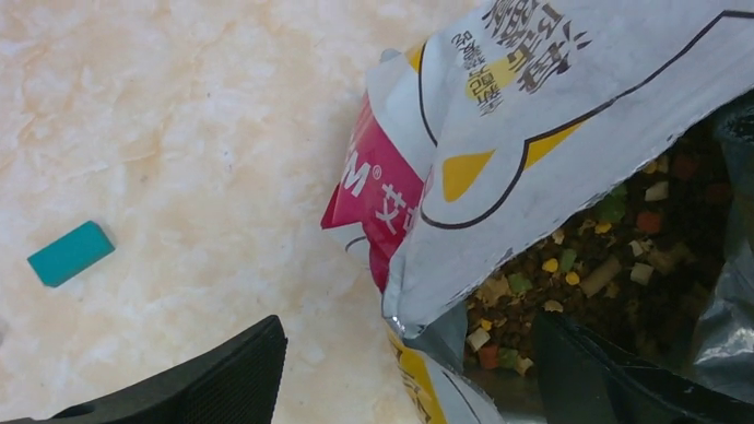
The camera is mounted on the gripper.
Looking at the teal block seen at x=60, y=261, how wide is it?
2.7 cm.

What's your best estimate of how long the teal block seen at x=60, y=261 is?
5.3 cm.

